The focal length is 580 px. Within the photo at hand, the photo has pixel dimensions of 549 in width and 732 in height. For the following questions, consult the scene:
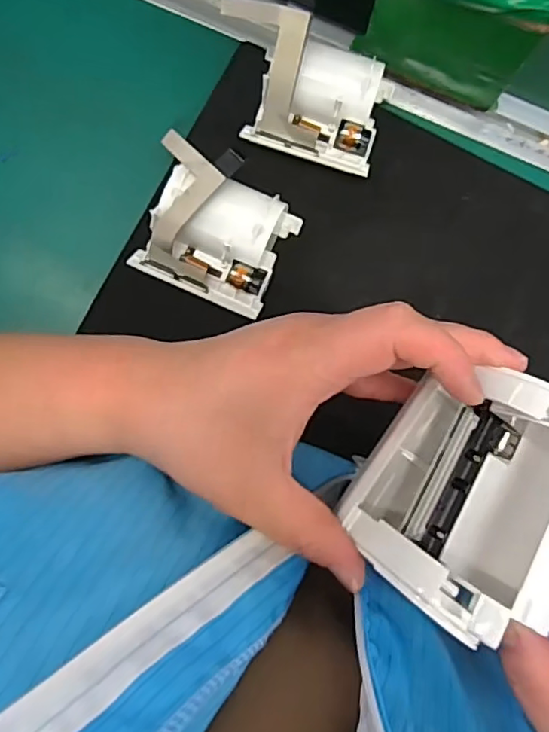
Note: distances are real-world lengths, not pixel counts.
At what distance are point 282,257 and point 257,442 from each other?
0.16 m

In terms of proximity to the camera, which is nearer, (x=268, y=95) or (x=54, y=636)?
(x=54, y=636)

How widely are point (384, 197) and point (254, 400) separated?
19.0cm

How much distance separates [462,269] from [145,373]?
0.692ft

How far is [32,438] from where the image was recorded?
0.25m

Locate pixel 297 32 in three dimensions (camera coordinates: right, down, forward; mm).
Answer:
(12, -181, 288)

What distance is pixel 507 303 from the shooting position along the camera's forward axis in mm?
351

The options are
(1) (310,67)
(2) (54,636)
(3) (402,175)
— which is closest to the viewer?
(2) (54,636)

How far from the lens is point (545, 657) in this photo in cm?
20.9

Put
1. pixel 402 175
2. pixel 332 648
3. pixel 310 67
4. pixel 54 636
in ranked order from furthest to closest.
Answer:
pixel 402 175, pixel 310 67, pixel 332 648, pixel 54 636

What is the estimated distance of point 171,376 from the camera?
23.0cm

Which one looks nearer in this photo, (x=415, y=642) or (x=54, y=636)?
(x=54, y=636)

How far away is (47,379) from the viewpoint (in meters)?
0.24

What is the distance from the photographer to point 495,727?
226mm

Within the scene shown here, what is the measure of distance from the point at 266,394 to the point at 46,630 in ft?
0.31

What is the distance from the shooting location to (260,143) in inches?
13.00

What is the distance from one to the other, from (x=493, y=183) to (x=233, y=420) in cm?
24.4

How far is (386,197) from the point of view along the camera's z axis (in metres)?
0.34

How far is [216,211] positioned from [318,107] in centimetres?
8.8

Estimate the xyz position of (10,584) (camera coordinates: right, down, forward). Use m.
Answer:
(-0.078, 0.063, 0.190)

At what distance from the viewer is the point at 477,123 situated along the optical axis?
35.5 centimetres

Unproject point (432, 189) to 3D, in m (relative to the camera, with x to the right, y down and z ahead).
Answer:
(0.099, -0.111, 0.341)

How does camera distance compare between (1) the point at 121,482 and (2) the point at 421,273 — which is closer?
(1) the point at 121,482
